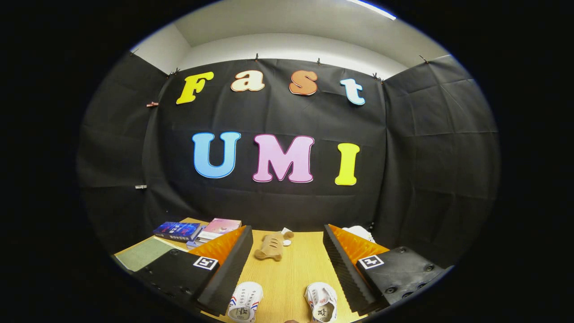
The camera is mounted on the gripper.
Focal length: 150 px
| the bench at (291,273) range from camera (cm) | 39.0 |
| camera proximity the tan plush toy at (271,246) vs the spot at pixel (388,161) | tan plush toy at (271,246) |
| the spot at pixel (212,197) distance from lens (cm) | 79.6 |
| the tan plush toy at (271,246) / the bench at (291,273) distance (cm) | 16.2 |
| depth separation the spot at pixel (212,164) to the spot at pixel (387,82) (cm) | 14.4 |
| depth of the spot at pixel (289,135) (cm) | 82.5 |
